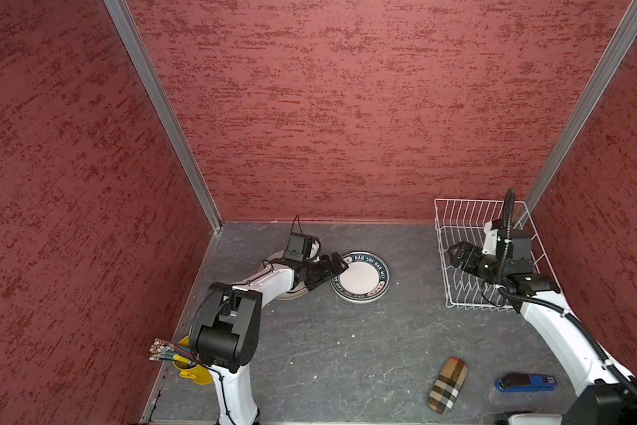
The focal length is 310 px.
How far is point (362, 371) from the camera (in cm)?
87.6
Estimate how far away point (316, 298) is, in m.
1.027
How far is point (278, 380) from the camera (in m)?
0.856
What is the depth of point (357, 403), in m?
0.819
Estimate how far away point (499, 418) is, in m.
0.693
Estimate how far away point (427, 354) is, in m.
0.910
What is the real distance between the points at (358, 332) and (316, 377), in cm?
17.7
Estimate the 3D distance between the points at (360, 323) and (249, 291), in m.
0.487
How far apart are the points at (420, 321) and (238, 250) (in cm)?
69.8
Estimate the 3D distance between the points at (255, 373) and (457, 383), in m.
0.547
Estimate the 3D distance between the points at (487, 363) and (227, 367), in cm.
70.7
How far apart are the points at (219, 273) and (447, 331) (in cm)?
78.0
